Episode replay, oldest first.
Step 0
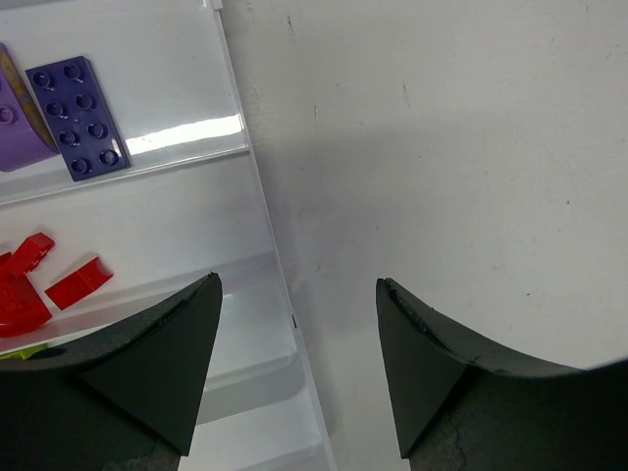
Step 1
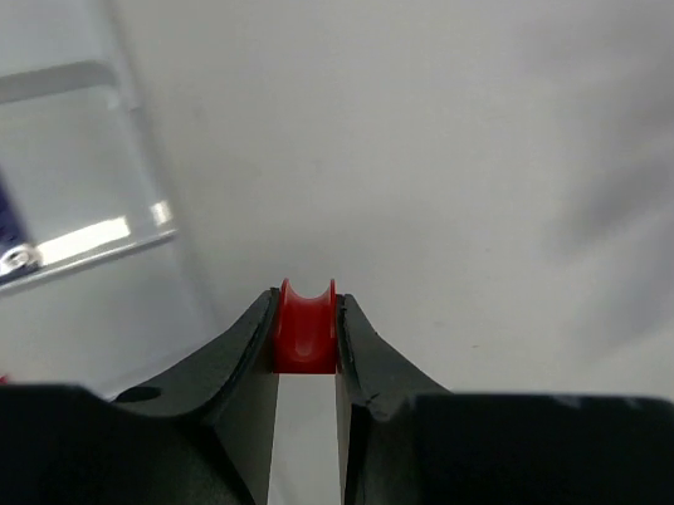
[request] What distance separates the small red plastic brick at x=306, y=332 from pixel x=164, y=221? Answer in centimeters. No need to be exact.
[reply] 21 cm
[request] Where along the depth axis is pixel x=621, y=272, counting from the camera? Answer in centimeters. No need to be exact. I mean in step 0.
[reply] 32 cm
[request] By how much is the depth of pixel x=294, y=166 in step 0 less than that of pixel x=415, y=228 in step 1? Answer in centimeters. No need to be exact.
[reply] 12 cm
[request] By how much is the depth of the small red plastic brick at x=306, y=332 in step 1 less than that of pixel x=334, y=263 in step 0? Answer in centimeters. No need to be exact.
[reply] 16 cm
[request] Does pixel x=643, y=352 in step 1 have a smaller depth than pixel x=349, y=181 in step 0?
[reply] no
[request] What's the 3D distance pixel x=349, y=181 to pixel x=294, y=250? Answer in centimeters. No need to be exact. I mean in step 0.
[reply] 6 cm
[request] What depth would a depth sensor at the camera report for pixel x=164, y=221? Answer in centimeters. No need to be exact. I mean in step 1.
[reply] 30 cm
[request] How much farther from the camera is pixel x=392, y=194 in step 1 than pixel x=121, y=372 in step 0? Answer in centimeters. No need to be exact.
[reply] 29 cm
